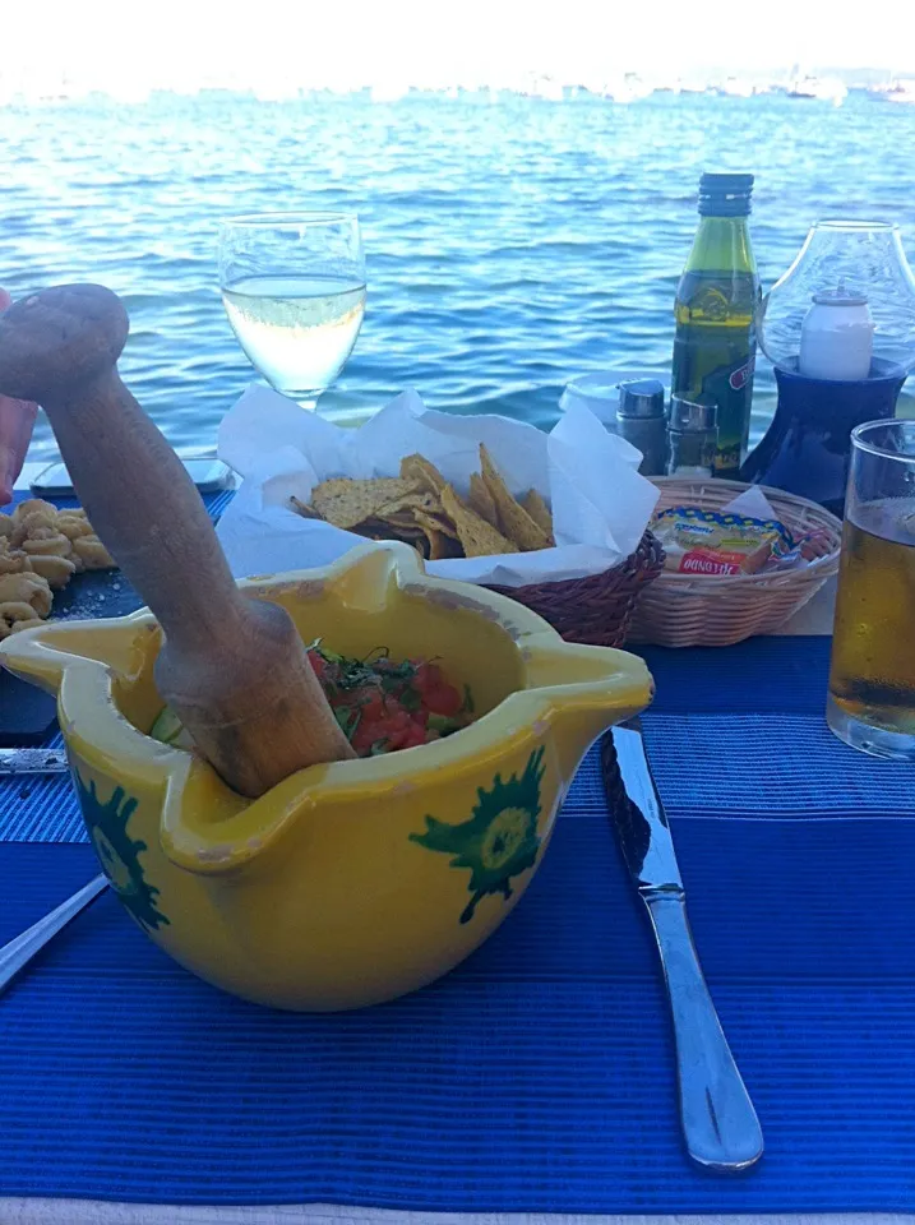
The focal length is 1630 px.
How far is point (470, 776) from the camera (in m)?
0.583
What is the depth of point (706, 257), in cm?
101.3
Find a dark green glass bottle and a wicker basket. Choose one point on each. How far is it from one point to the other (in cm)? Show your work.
Dark green glass bottle: pixel (720, 315), depth ≈ 99.4 cm
Wicker basket: pixel (734, 592), depth ≈ 83.7 cm
Offset in the image plane ≈ 17.1 cm
Depth offset = 99.4 − 83.7 = 15.7 cm
Distance = √(offset in the image plane² + depth offset²) = √(17.1² + 15.7²) = 23.2 cm
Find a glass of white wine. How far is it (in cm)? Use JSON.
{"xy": [294, 296], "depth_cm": 99.7}
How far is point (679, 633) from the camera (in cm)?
85.9
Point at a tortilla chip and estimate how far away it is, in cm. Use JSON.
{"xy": [511, 509], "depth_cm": 86.5}
